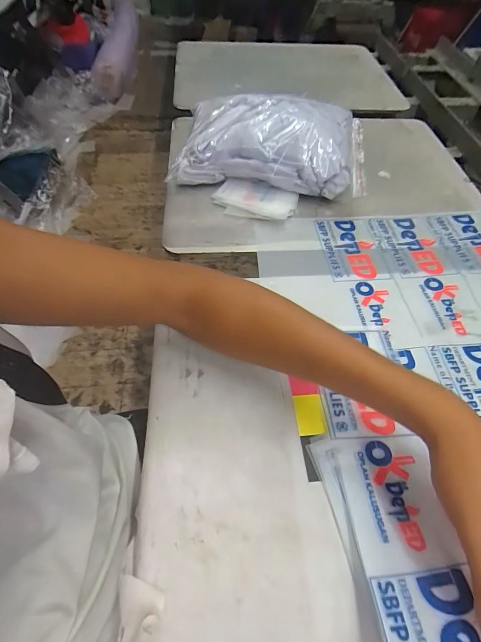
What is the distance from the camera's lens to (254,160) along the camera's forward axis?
51.8 cm

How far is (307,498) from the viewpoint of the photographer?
30.2cm

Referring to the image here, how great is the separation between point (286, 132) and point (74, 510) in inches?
22.50

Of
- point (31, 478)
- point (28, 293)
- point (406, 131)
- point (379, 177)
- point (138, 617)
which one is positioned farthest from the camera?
point (406, 131)

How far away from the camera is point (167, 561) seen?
275 millimetres

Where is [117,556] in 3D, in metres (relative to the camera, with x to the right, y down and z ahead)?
(-0.135, 0.258, 0.361)

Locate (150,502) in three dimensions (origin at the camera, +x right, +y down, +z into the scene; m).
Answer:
(-0.082, 0.165, 0.299)

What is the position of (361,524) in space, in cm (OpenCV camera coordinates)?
(10.4, 17.6, 28.4)

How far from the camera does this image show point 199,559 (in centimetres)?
27.7

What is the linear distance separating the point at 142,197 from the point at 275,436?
169.7 centimetres

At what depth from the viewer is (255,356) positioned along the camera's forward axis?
1.031 ft

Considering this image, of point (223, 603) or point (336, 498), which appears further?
point (336, 498)

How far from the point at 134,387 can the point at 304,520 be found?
100.5cm

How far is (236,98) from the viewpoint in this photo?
574mm

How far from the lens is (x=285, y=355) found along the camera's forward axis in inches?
11.67

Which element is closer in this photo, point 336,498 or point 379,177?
point 336,498

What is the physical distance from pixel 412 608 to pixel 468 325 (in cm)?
32.1

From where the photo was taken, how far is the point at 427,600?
234 millimetres

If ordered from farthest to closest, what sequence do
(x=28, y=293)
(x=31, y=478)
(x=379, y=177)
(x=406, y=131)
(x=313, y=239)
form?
1. (x=406, y=131)
2. (x=379, y=177)
3. (x=313, y=239)
4. (x=31, y=478)
5. (x=28, y=293)

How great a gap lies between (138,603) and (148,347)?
3.556 ft

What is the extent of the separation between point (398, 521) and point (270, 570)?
11.6cm

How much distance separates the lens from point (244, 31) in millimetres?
2157

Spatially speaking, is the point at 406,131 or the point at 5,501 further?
the point at 406,131
